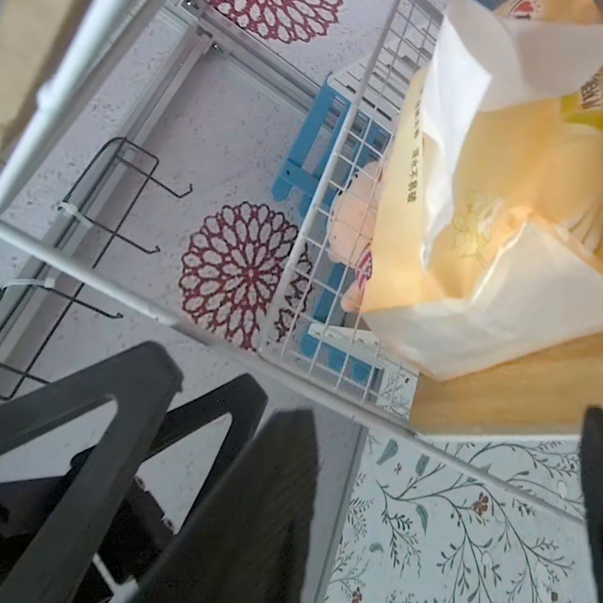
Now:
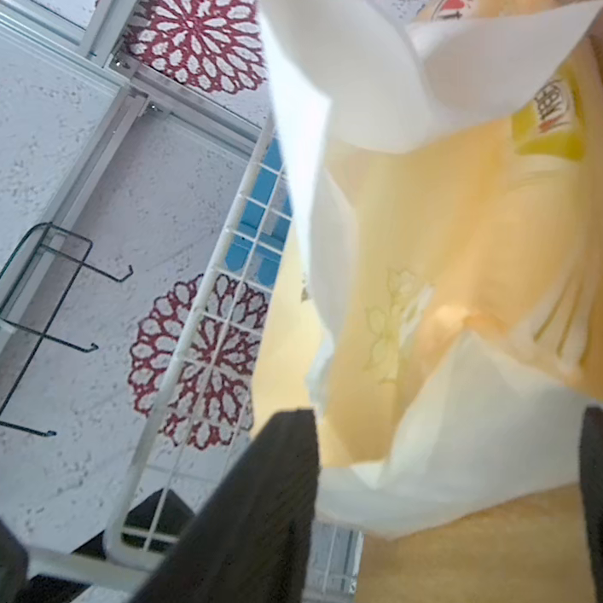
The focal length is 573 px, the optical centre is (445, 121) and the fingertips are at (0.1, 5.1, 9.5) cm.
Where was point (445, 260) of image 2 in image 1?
[512, 183]
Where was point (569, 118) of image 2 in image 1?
out of view
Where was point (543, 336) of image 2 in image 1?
[575, 231]
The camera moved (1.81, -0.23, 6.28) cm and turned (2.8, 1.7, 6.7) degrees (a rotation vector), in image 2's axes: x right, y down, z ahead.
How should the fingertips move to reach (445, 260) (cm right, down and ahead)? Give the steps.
Same point in image 1: (512, 183)
Lens distortion: small
With the camera's turn undone = (512, 183) rotated by (-2.8, -1.7, -6.7) degrees = (504, 204)
Disparity in x = 504 − 445 = 59 px
Pixels from centre = 504 − 445 = 59 px
Depth = (focal length × move right − pixels from centre × move ahead) / disparity = (573 × 1.81 − 59 × 6.28) / 59 = (1037.13 − 370.52) / 59 = 666.61 / 59 = 11.3 cm
Right of the camera ≈ 0.0 cm
Down from the camera ≈ 2.5 cm
Offset = (right, down, depth) − fingertips = (0.0, 2.5, 11.3) − (0.1, 5.1, 9.5) = (-0.1, -2.6, 1.8) cm
Between the fingers? no
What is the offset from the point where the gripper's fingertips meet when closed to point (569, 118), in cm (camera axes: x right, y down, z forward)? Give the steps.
Same point in image 1: out of view, so can't triangulate
Depth ≈ 14.1 cm
Right of the camera = (x − centre x) × depth / focal length = (569 − 445) × 14.1 / 573 = 3.1 cm
Down from the camera = (y − centre y) × depth / focal length = (118 − 121) × 14.1 / 573 = -0.1 cm
Offset = (right, down, depth) − fingertips = (3.1, -0.1, 14.1) − (0.1, 5.1, 9.5) = (3.0, -5.2, 4.6) cm
Between the fingers? no
